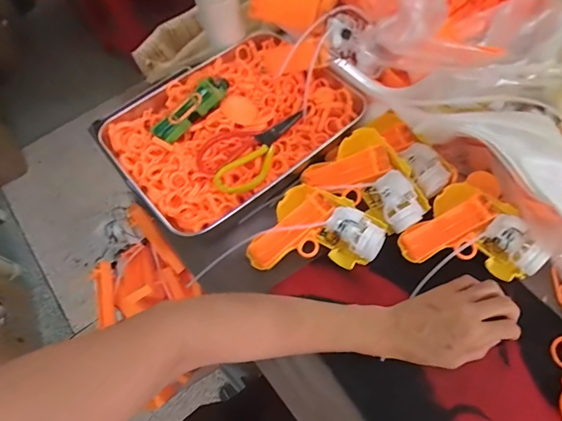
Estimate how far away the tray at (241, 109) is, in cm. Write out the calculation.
Opposite edges: (142, 201), (328, 71)
Real span: about 31.1 cm
Span in pixels = sqrt((328 - 142)^2 + (201 - 71)^2) = 227 px
Focal length: about 360 px
Depth = focal length * real span / span in pixels = 360 * 31.1 / 227 = 49.3 cm
